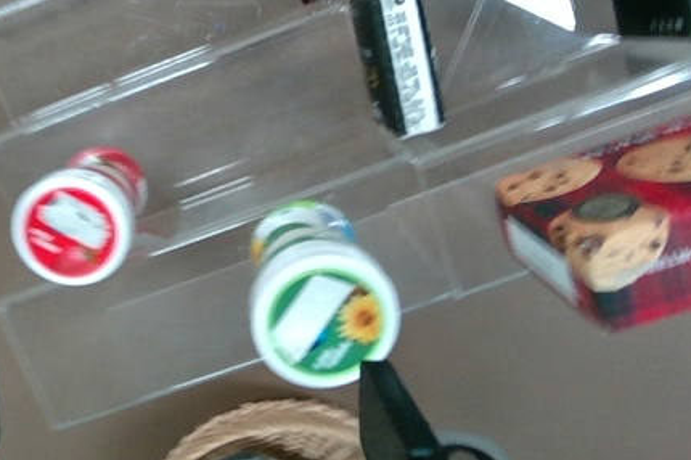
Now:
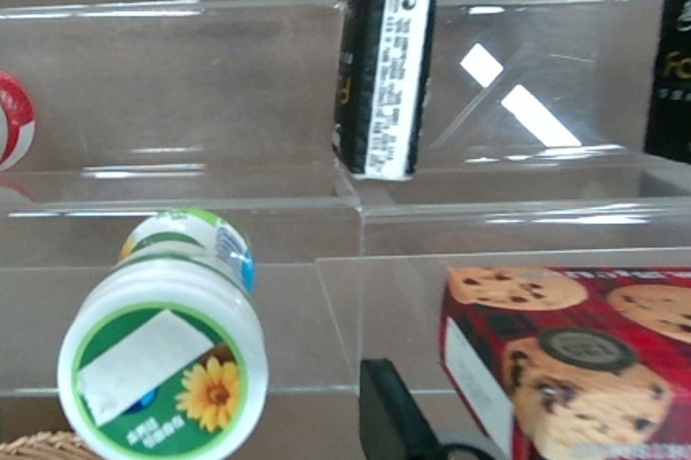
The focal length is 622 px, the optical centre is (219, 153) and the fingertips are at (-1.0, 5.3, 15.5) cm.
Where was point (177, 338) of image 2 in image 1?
[327, 291]
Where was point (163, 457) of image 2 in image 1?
[343, 370]
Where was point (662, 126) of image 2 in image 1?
[627, 15]
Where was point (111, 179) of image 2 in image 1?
[213, 200]
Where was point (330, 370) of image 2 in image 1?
[432, 286]
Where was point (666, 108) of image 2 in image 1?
[624, 1]
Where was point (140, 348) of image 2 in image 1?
[306, 305]
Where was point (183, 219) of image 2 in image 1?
[290, 212]
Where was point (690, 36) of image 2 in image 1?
out of view
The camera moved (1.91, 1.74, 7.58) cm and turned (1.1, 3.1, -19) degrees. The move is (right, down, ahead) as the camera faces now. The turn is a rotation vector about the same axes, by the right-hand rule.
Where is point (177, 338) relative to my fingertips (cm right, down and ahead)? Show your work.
In image 1: (327, 291)
Lens distortion: small
With the camera's turn undone = (327, 291) rotated by (-1.1, -3.1, 19) degrees = (241, 325)
Shift in x = 241 − 177 = 64 px
Pixels from centre = 241 − 219 = 22 px
Depth = (focal length × move right − pixels from centre × move ahead) ÷ shift = (622 × 1.91 − 22 × 7.58) ÷ 64 = (1188.02 − 166.76) ÷ 64 = 1021.26 ÷ 64 = 16.0 cm
Right of the camera = (x − centre x) × depth ÷ focal length = (177 − 219) × 16.0 ÷ 622 = -1.1 cm
Down from the camera = (y − centre y) × depth ÷ focal length = (338 − 153) × 16.0 ÷ 622 = 4.8 cm
From the fingertips = (right, down, depth) − fingertips = (-1.1, 4.8, 16.0) − (-1.0, 5.3, 15.5) = (-0.1, -0.5, 0.5) cm
Between the fingers? yes
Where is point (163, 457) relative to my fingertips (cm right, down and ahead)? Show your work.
In image 1: (343, 370)
Lens distortion: small
With the camera's turn undone = (343, 370) rotated by (-1.1, -3.1, 19) degrees = (231, 405)
Shift in x = 231 − 163 = 68 px
Pixels from centre = 231 − 219 = 12 px
Depth = (focal length × move right − pixels from centre × move ahead) ÷ shift = (622 × 1.91 − 12 × 7.58) ÷ 68 = (1188.02 − 90.96) ÷ 68 = 1097.06 ÷ 68 = 16.1 cm
Right of the camera = (x − centre x) × depth ÷ focal length = (163 − 219) × 16.1 ÷ 622 = -1.4 cm
Down from the camera = (y − centre y) × depth ÷ focal length = (457 − 153) × 16.1 ÷ 622 = 7.9 cm
From the fingertips = (right, down, depth) − fingertips = (-1.4, 7.9, 16.1) − (-1.0, 5.3, 15.5) = (-0.4, 2.6, 0.6) cm
Between the fingers? no
